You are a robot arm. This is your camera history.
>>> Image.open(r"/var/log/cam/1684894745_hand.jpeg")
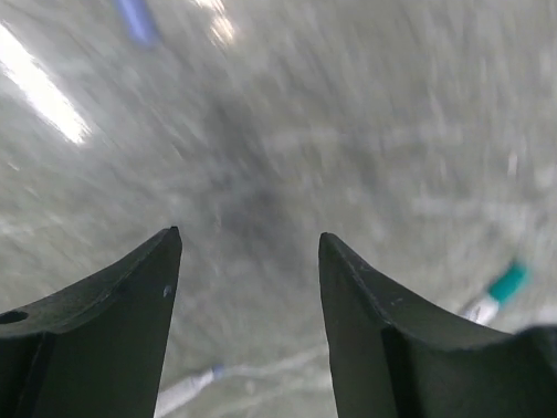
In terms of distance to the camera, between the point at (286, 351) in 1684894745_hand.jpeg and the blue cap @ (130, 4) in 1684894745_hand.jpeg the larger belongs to the point at (286, 351) in 1684894745_hand.jpeg.
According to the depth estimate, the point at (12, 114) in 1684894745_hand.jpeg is 19.5 centimeters from the camera.
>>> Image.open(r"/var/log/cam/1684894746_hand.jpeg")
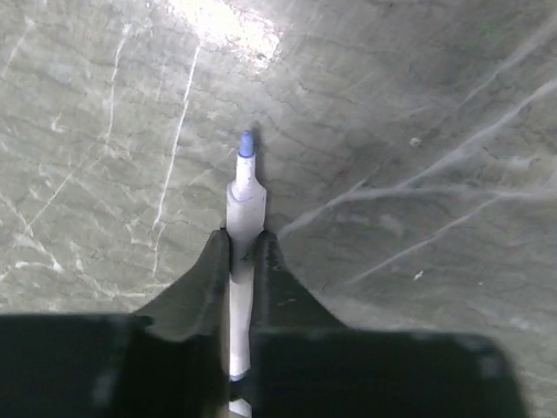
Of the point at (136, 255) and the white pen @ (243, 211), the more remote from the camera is the point at (136, 255).
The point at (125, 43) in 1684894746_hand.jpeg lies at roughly 12.1 centimeters from the camera.
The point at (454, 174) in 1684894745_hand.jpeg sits 25.7 centimeters from the camera.
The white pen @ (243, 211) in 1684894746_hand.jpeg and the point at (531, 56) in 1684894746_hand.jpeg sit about 9.1 centimeters from each other.
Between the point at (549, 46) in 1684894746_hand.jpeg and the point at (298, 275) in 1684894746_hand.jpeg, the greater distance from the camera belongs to the point at (298, 275) in 1684894746_hand.jpeg.
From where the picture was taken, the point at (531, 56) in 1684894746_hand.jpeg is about 10.5 centimeters away.
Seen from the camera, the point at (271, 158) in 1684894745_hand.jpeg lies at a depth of 22.9 centimeters.
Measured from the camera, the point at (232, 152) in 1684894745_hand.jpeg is 22.4 centimeters away.
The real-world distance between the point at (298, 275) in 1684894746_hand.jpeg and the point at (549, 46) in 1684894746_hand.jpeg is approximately 10.3 centimeters.
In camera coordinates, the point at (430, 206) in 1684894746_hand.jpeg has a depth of 13.3 centimeters.
